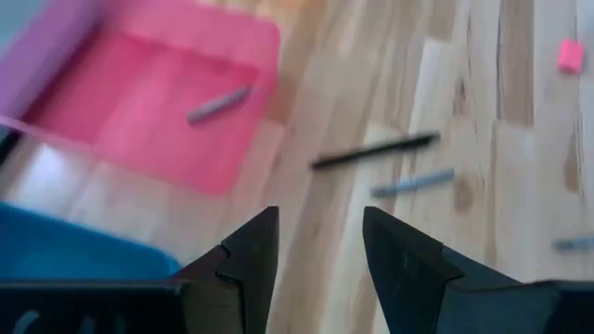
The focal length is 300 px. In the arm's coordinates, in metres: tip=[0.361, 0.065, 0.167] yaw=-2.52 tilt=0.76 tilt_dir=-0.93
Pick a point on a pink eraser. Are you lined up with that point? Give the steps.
Pink eraser: at (570, 60)
Spot straight below the gripper: (314, 270)
Offset right in the picture ≈ 0.318 m
Offset up in the picture ≈ 0.240 m
Picture right, in the arm's axes = (cos(yaw), sin(yaw)) = (cos(-2.52), sin(-2.52)) = (-0.813, -0.582)
Picture up, in the arm's axes = (-sin(yaw), cos(yaw)) = (0.582, -0.813)
Move = offset right * picture right + offset up * picture up = 0.318 * (-0.813, -0.582) + 0.240 * (0.582, -0.813) = (-0.119, -0.380) m
Target = tip + move = (0.361, 0.065) + (-0.119, -0.380) = (0.242, -0.315) m
Length of the move = sqrt((-0.119)^2 + (-0.380)^2) = 0.398 m
Lined up (within 0.02 m)? 0.398 >= 0.02, so no
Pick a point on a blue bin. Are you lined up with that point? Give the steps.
Blue bin: at (52, 250)
Spot straight below the gripper: (314, 270)
Offset right in the picture ≈ -0.249 m
Offset up in the picture ≈ 0.018 m
Picture right, in the arm's axes = (cos(yaw), sin(yaw)) = (cos(-2.52), sin(-2.52)) = (-0.813, -0.582)
Picture up, in the arm's axes = (-sin(yaw), cos(yaw)) = (0.582, -0.813)
Move = offset right * picture right + offset up * picture up = -0.249 * (-0.813, -0.582) + 0.018 * (0.582, -0.813) = (0.213, 0.130) m
Target = tip + move = (0.361, 0.065) + (0.213, 0.130) = (0.574, 0.195) m
Length of the move = sqrt(0.213^2 + 0.130^2) = 0.250 m
Lined up (within 0.02 m)? 0.250 >= 0.02, so no
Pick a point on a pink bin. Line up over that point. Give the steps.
Pink bin: at (174, 52)
Spot straight below the gripper: (314, 270)
Offset right in the picture ≈ -0.171 m
Offset up in the picture ≈ 0.260 m
Picture right, in the arm's axes = (cos(yaw), sin(yaw)) = (cos(-2.52), sin(-2.52)) = (-0.813, -0.582)
Picture up, in the arm's axes = (-sin(yaw), cos(yaw)) = (0.582, -0.813)
Move = offset right * picture right + offset up * picture up = -0.171 * (-0.813, -0.582) + 0.260 * (0.582, -0.813) = (0.290, -0.112) m
Target = tip + move = (0.361, 0.065) + (0.290, -0.112) = (0.651, -0.047) m
Length of the move = sqrt(0.290^2 + (-0.112)^2) = 0.311 m
Already lined up (within 0.02 m)? 0.311 >= 0.02, so no
